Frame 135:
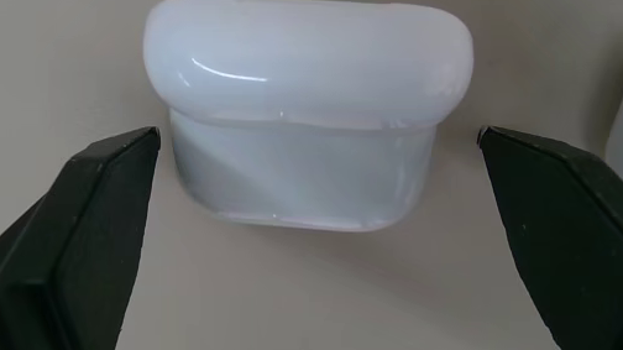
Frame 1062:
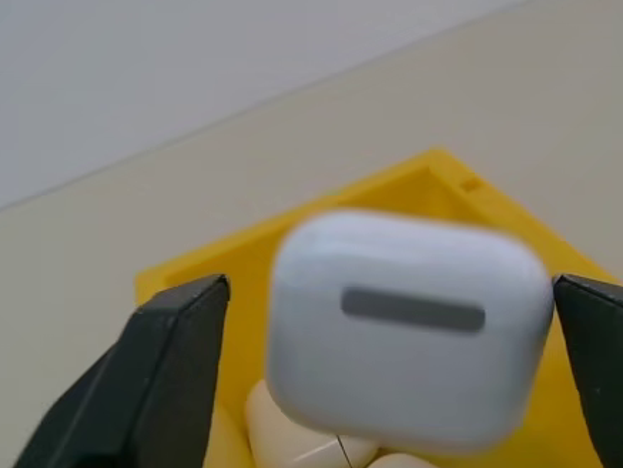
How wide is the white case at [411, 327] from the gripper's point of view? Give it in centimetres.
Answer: around 4.6 cm
